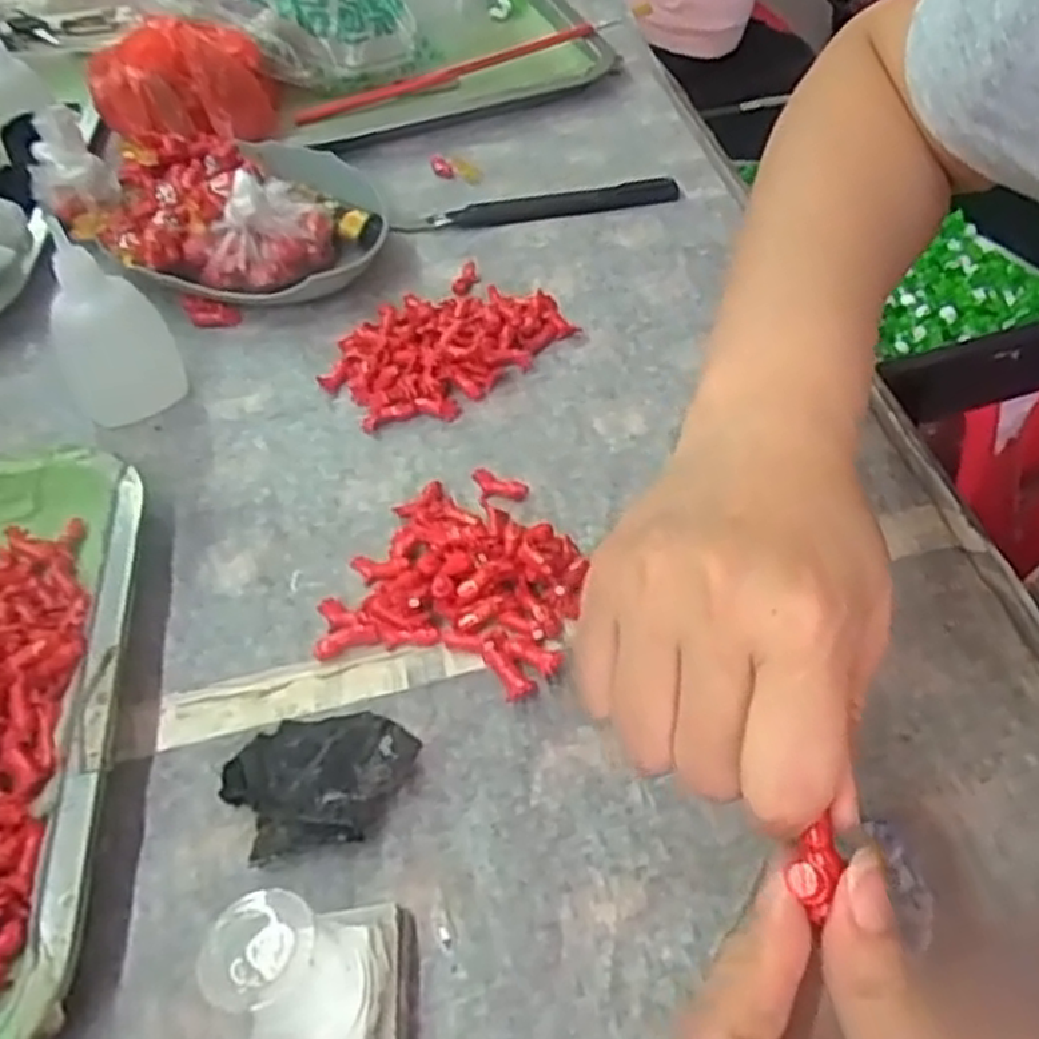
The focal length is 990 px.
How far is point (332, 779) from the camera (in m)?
0.303
